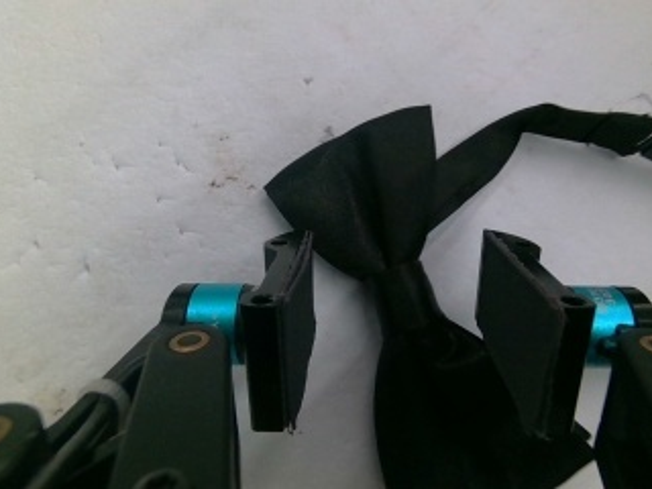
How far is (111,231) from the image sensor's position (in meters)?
0.120

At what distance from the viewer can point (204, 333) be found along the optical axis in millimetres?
70

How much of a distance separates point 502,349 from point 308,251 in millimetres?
43

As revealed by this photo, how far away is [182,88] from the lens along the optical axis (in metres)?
0.131

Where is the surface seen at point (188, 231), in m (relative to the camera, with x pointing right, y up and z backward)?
(-0.037, 0.004, -0.121)

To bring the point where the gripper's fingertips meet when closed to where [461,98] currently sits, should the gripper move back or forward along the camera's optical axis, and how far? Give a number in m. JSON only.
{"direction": "forward", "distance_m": 0.023}

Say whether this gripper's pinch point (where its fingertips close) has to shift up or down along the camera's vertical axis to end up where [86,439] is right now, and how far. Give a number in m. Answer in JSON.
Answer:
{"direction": "down", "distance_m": 0.017}

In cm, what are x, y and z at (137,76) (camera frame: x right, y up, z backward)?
(-5.4, 4.9, -13.1)

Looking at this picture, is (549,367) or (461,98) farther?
(461,98)

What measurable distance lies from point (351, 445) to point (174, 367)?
0.212 ft

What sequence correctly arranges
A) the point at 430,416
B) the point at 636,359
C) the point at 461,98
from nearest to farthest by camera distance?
the point at 636,359
the point at 430,416
the point at 461,98

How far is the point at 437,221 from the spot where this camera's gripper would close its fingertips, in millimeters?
18

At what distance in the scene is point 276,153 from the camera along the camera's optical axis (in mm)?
128

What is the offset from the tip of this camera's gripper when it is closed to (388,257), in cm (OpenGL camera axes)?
(-0.3, 0.5, 1.6)

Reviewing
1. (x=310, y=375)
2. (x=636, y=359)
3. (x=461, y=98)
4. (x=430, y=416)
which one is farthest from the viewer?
(x=461, y=98)

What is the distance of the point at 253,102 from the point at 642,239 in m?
0.125

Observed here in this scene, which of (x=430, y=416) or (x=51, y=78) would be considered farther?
(x=51, y=78)

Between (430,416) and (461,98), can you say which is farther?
(461,98)

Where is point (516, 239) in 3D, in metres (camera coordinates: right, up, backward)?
(0.040, 0.001, -0.091)

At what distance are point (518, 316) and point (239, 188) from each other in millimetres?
80

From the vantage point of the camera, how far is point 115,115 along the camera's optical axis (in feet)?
0.420

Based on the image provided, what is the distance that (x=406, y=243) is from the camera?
0.319ft

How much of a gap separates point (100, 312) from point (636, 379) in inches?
4.51

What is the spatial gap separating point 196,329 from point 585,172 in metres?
0.124

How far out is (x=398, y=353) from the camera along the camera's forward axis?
9.2cm

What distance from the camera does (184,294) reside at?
82 millimetres

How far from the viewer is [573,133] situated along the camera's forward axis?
132mm
